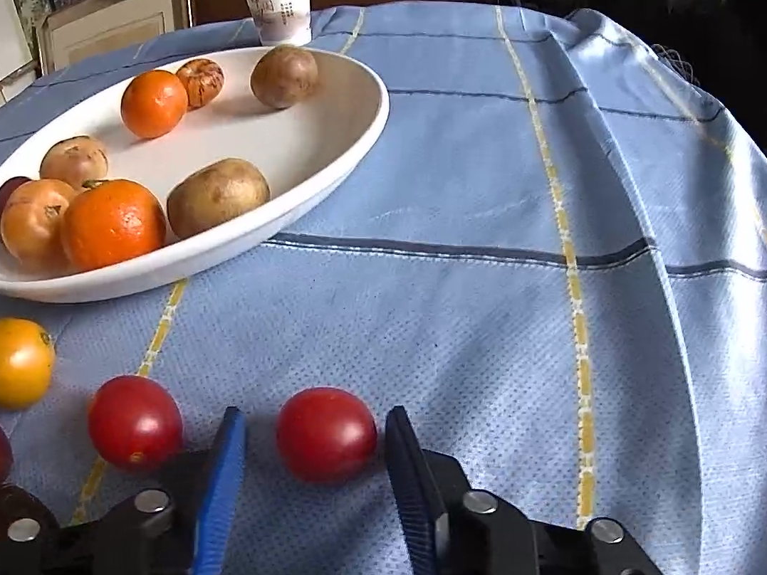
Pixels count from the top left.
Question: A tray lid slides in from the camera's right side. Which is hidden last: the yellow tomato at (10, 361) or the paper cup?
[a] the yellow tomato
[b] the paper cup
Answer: a

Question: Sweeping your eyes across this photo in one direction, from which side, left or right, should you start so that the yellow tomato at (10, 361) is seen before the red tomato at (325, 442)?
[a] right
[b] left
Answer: b

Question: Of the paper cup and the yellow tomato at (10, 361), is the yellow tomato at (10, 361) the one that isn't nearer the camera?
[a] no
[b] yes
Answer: a

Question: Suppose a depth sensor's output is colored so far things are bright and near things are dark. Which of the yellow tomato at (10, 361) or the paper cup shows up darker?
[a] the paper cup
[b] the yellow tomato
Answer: b

